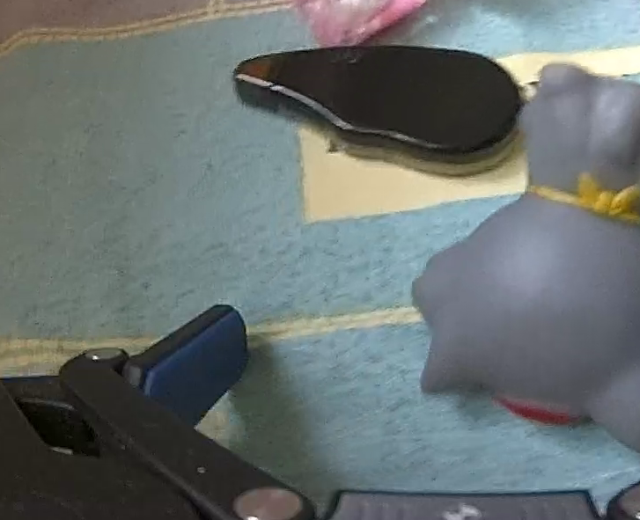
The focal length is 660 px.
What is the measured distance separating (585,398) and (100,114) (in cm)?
16.7

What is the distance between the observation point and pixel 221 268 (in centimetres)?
17.1

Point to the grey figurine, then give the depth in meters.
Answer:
(557,297), 0.110 meters

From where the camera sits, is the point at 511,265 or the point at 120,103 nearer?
the point at 511,265

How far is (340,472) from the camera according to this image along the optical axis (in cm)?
14.0

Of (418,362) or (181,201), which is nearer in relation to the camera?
(418,362)

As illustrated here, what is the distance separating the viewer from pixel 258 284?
0.167 metres

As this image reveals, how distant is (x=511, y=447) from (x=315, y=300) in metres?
0.058

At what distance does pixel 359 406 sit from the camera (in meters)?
0.147

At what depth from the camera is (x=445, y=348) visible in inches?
4.84

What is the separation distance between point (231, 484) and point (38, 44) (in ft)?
0.680

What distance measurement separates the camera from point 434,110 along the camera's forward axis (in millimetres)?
173

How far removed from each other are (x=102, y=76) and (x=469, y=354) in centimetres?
15.9

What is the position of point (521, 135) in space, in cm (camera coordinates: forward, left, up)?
(17.8, -5.7, 3.5)

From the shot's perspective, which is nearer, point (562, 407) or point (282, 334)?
point (562, 407)

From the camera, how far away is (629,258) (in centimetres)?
10.9

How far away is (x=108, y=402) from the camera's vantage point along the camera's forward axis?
0.089 m

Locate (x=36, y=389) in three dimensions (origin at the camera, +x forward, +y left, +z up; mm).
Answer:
(97, 46, -22)
